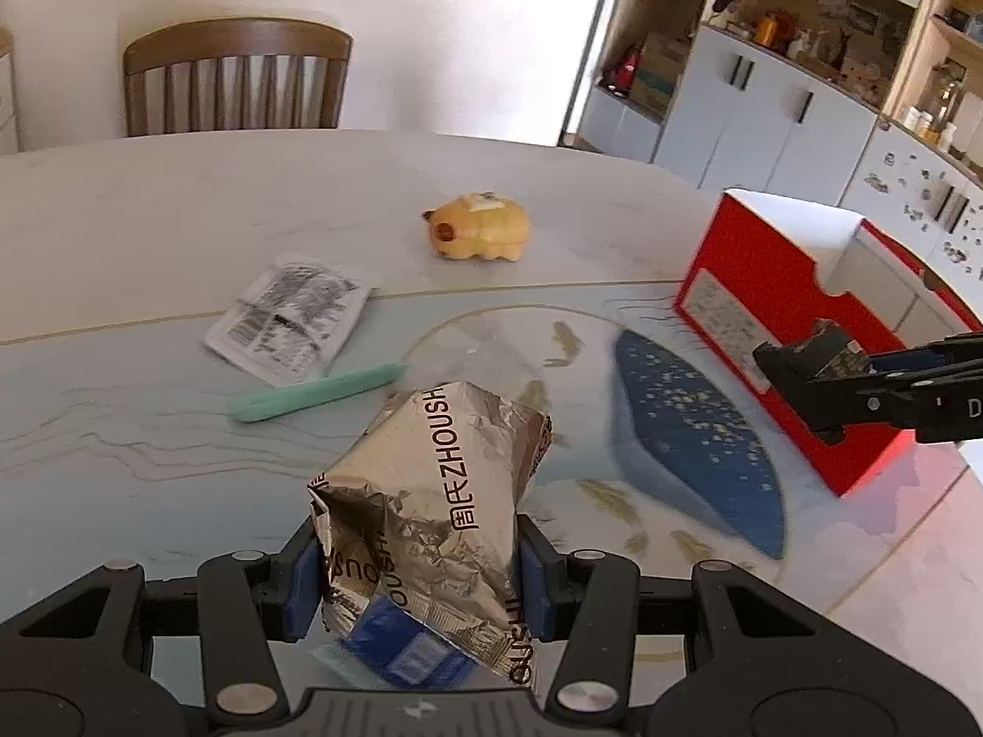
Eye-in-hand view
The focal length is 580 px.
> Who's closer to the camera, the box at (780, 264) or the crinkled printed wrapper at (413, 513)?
the crinkled printed wrapper
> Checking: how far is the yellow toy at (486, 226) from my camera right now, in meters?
0.385 m
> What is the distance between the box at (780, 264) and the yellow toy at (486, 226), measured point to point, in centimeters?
20.4 cm
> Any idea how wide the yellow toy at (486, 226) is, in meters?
0.043 m
